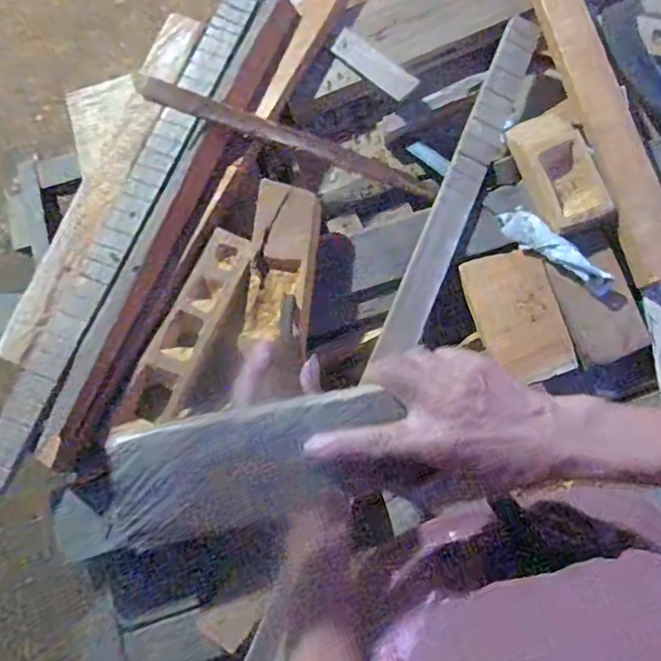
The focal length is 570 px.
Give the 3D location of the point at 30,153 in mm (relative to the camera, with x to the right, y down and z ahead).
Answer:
(-716, -439, 1471)

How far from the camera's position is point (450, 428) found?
1.086 ft

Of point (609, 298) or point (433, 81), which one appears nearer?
point (609, 298)

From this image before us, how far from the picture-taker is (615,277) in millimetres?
582

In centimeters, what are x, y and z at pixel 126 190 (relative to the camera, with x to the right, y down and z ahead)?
(-22.6, -16.2, 67.3)

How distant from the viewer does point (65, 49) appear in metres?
1.520

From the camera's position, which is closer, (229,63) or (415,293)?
(415,293)

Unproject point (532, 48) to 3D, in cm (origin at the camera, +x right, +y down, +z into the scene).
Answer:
(24.3, -33.9, 63.3)

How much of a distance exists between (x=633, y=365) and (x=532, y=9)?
435 millimetres

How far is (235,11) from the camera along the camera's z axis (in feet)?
2.266

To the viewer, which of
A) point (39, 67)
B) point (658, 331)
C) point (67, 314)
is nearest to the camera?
point (658, 331)

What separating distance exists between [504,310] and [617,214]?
0.158 m

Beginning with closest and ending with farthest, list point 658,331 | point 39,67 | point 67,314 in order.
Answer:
1. point 658,331
2. point 67,314
3. point 39,67

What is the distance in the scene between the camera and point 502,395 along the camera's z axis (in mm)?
334

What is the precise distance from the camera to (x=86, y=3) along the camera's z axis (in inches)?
61.02

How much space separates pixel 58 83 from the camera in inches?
58.45

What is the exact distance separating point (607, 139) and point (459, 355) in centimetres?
38.1

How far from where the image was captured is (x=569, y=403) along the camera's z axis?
13.14 inches

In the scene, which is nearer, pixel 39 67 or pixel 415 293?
pixel 415 293

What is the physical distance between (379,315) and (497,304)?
13.4 cm

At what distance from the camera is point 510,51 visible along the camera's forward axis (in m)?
0.621

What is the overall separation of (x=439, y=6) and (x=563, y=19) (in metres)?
0.148
